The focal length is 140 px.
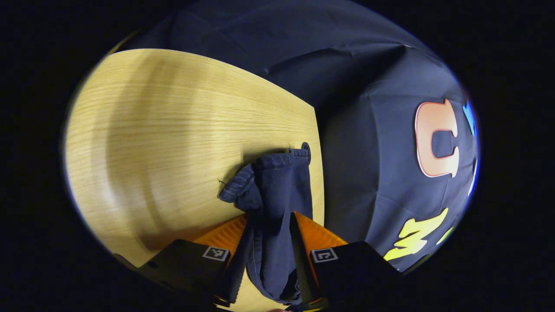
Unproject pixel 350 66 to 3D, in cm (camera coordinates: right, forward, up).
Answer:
(25.5, 32.7, 36.0)

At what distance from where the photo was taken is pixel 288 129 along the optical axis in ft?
0.780

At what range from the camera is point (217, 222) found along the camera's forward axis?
101mm

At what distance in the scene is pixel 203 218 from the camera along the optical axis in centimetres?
9.2

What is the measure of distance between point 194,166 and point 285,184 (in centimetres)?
8.9

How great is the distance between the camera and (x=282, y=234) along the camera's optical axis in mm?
132

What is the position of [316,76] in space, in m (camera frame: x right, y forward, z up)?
(0.141, 0.401, 0.337)

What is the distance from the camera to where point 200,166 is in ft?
0.316

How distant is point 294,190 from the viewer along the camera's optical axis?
178mm

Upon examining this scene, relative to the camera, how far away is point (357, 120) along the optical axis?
361mm

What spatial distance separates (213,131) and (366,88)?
46.1 cm

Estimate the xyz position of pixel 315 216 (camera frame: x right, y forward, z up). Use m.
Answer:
(0.116, 0.368, -0.196)

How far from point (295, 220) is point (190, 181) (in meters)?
0.100

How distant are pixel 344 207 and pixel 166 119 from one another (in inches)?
20.24

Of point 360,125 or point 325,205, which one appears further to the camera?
point 325,205

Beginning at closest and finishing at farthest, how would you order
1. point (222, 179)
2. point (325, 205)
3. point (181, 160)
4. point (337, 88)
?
point (181, 160), point (222, 179), point (337, 88), point (325, 205)

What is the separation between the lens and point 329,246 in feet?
0.232

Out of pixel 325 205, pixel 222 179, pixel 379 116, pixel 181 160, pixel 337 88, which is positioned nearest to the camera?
pixel 181 160

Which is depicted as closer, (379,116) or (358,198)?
(379,116)

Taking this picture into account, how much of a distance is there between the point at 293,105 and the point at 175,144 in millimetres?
243

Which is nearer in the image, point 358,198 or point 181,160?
point 181,160

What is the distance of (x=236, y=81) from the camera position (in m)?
0.129

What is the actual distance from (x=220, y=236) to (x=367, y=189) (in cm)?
44.3
